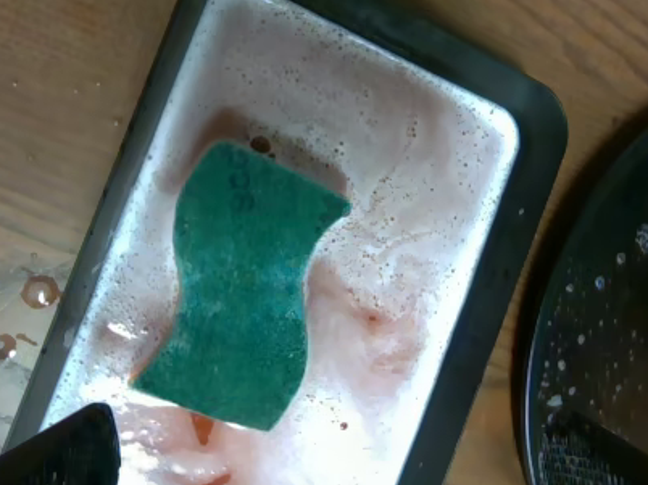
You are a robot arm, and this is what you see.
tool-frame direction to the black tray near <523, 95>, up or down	up
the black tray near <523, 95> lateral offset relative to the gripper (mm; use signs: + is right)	+102
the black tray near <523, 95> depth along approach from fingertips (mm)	213
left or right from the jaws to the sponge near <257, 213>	left
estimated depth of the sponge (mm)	233
